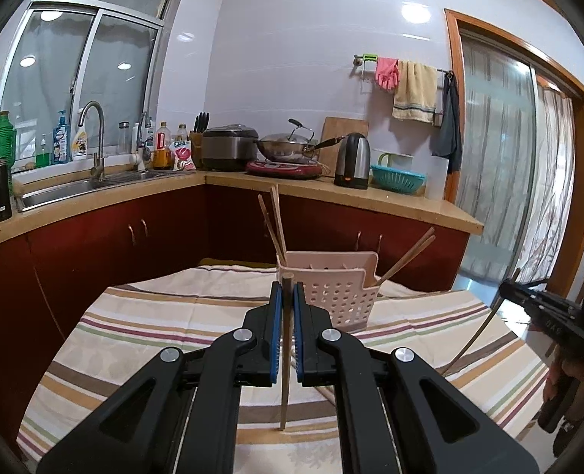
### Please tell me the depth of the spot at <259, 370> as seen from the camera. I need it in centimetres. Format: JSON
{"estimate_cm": 6.2}

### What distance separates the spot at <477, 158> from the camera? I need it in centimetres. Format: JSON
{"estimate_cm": 115.7}

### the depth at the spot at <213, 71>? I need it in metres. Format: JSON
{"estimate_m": 1.395}

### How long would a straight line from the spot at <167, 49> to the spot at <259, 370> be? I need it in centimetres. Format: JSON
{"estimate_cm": 176.2}

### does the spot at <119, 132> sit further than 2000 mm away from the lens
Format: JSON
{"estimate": false}

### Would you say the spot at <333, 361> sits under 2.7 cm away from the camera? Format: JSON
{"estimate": false}

